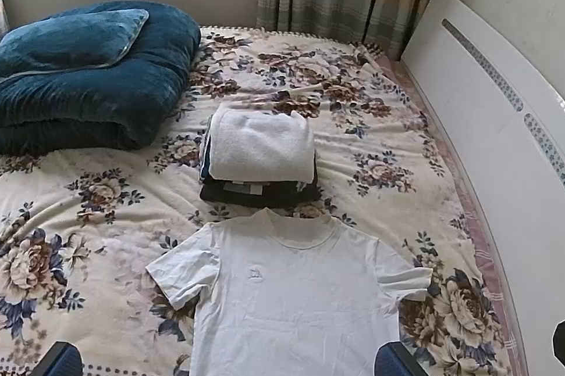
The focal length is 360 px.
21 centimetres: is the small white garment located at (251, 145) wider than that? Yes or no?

yes

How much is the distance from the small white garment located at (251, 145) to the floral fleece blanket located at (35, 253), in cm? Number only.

62.0

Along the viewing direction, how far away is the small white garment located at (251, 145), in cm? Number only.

84.3

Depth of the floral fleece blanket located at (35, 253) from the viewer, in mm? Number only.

825

